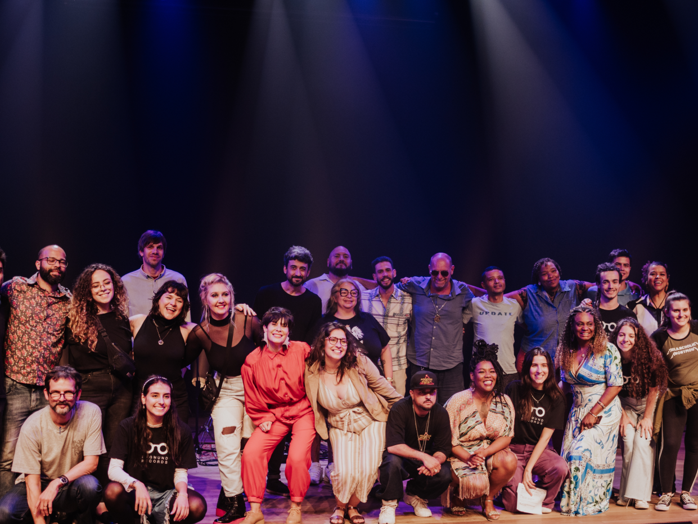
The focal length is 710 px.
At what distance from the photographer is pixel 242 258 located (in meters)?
7.14

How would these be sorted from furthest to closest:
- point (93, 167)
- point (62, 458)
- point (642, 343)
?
1. point (93, 167)
2. point (642, 343)
3. point (62, 458)

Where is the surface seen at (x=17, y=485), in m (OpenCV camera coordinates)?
(-1.79, 1.21, 3.85)

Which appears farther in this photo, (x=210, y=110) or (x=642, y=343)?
(x=210, y=110)

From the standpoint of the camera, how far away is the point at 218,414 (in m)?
4.44

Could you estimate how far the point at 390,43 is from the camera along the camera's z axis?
7357mm

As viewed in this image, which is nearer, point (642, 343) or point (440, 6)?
point (642, 343)

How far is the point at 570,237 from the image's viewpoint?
7.56 meters

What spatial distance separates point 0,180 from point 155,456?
4.28m

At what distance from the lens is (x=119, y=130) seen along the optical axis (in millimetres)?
7056

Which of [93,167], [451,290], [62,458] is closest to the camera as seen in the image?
[62,458]

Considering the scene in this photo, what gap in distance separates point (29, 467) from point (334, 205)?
4186mm

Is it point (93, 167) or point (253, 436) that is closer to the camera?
point (253, 436)

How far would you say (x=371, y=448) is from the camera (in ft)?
14.3

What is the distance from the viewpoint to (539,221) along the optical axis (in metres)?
7.53

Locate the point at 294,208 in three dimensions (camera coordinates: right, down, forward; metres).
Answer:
(-0.55, -0.54, 7.18)

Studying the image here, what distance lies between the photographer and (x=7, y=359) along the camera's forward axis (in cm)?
408

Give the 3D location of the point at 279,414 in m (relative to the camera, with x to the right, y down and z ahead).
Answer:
(-0.43, 0.96, 4.44)

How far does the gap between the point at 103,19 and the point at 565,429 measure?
5699mm

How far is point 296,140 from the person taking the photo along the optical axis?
7218mm

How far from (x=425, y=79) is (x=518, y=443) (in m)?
4.21

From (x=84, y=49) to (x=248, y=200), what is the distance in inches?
83.1

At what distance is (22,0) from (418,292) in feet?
15.5
